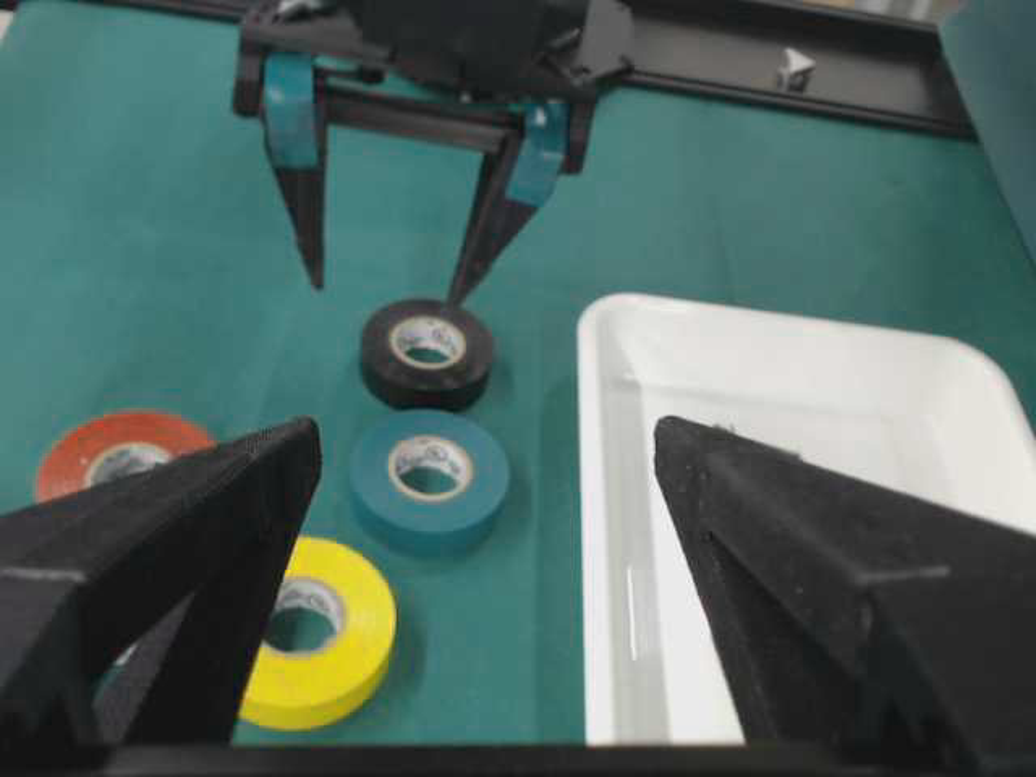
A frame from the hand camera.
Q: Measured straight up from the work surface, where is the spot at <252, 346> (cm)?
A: Its height is 0.0 cm.
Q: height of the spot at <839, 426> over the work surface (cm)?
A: It's 0.0 cm up.
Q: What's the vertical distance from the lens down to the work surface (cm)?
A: It's 36.5 cm up.
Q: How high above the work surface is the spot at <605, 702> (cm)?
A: It's 4.1 cm up.
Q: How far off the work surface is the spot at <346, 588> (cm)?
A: Its height is 1.7 cm.
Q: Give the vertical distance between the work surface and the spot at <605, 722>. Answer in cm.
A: It's 4.0 cm up.
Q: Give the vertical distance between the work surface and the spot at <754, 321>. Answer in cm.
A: Its height is 4.3 cm.
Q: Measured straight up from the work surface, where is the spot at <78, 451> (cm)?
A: Its height is 1.6 cm.
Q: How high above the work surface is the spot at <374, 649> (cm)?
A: It's 1.7 cm up.
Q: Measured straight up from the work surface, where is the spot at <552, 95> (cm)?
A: Its height is 18.6 cm.
